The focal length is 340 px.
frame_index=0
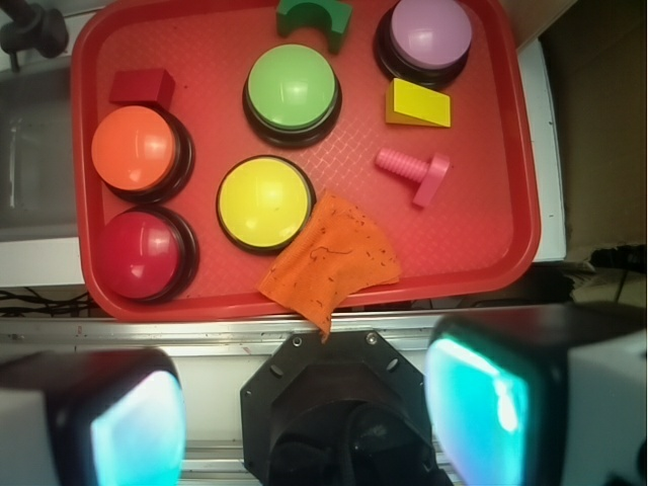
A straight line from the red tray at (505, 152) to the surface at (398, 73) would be 13.0 cm long.
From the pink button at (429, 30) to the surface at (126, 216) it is 31.4 cm.
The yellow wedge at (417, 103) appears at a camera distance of 30.2 cm.
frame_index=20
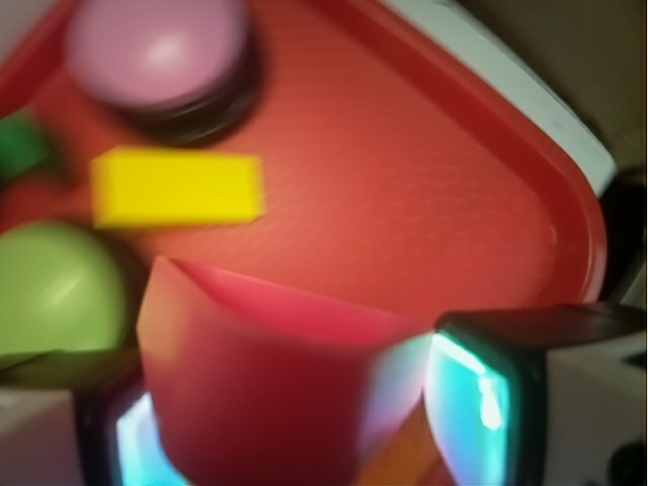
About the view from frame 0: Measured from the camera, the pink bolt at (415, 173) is 30.0 cm away.
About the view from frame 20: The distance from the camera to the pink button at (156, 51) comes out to 14.1 cm.
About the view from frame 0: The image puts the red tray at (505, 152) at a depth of 31.7 cm.
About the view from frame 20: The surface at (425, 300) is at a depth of 16.8 cm.
